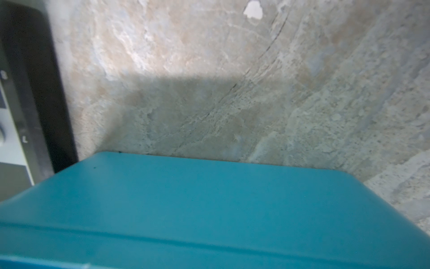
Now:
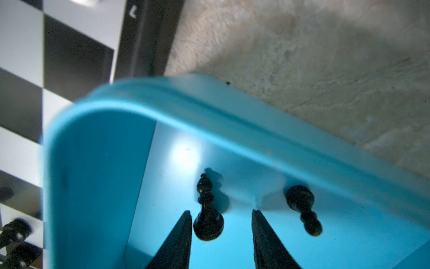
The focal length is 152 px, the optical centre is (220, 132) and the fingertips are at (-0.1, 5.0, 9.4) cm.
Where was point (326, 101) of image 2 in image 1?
[197, 137]
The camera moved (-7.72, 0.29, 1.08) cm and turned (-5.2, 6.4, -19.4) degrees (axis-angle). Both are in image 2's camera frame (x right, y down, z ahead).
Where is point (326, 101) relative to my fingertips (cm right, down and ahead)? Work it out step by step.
Match in image 1: (197, 137)
Lens distortion: small
With the camera's turn undone = (197, 137) rotated by (5.2, -6.4, 19.4) degrees = (181, 112)
Disparity in x = 181 - 326 = -145 px
Pixels from centre = 181 - 220 = -39 px
Depth = (focal length * move right - pixels from centre * move ahead) / disparity = (152 * (-7.72) - (-39) * 1.08) / (-145) = (-1173.44 - (-42.12)) / (-145) = -1131.32 / (-145) = 7.8 cm
Right of the camera = (x - centre x) * depth / focal length = (326 - 220) * 7.8 / 152 = 5.4 cm
Down from the camera = (y - centre y) * depth / focal length = (101 - 132) * 7.8 / 152 = -1.6 cm
From the fingertips = (right, down, depth) - fingertips = (5.4, -1.6, 7.8) - (-0.1, 5.0, 9.4) = (5.5, -6.6, -1.6) cm
Would closing now pinch that exact spot? no
